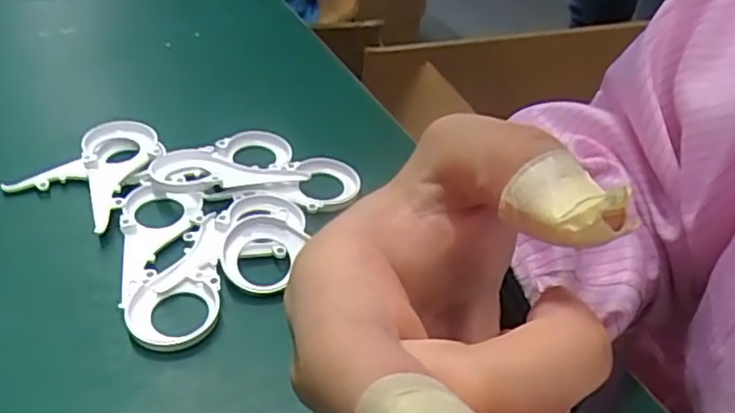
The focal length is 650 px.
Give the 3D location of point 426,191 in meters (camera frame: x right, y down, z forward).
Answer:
(0.015, -0.004, 0.164)

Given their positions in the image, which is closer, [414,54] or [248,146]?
[248,146]

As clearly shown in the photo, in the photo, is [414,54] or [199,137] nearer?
[414,54]

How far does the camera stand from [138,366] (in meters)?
0.302

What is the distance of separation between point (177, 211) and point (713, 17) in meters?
0.302

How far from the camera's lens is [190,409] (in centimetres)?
28.9

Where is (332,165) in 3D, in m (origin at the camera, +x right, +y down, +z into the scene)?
(-0.023, -0.027, 0.424)

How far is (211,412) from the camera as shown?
28.9 centimetres

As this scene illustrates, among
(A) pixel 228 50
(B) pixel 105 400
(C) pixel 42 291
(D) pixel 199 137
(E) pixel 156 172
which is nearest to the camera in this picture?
(B) pixel 105 400

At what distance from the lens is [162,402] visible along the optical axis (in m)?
0.290

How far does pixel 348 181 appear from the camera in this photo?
0.421 meters

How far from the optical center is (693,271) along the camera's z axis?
0.315m

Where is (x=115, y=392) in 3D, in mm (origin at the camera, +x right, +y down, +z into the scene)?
(-113, 84, 291)

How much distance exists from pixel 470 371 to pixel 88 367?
0.805ft

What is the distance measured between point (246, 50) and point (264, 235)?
439mm

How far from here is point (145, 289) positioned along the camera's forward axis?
0.332 meters

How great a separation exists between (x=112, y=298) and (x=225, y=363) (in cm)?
7.2

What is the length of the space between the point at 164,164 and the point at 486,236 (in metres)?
0.287

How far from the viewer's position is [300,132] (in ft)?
3.290

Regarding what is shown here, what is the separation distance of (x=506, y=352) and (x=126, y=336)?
245mm

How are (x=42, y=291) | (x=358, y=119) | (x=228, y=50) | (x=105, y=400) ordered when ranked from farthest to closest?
(x=358, y=119) → (x=228, y=50) → (x=42, y=291) → (x=105, y=400)

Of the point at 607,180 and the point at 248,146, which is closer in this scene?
the point at 607,180

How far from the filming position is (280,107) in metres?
0.922
